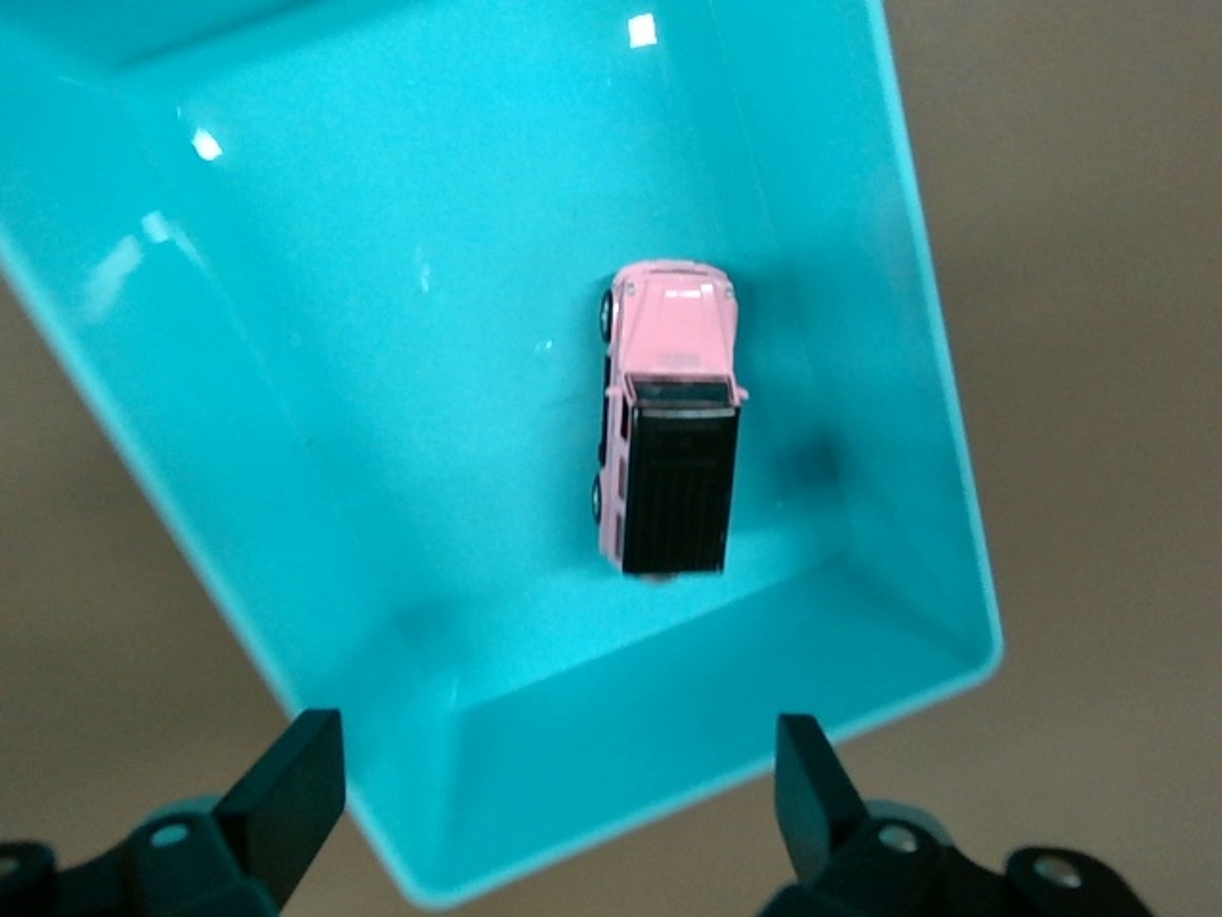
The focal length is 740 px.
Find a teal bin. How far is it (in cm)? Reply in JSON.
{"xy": [382, 383], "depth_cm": 30.4}
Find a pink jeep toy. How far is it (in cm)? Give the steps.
Pixel: (667, 417)
Endpoints: (664, 578), (679, 262)
Apparent span = sqrt((679 - 664)**2 + (578 - 262)**2) = 316 px
Real span ~ 12.6 cm
Distance = focal length * real span / apparent span = 740 * 12.6 / 316 = 29.5 cm
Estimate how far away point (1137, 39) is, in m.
0.32
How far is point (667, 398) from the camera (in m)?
0.27
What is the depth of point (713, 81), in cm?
29.0
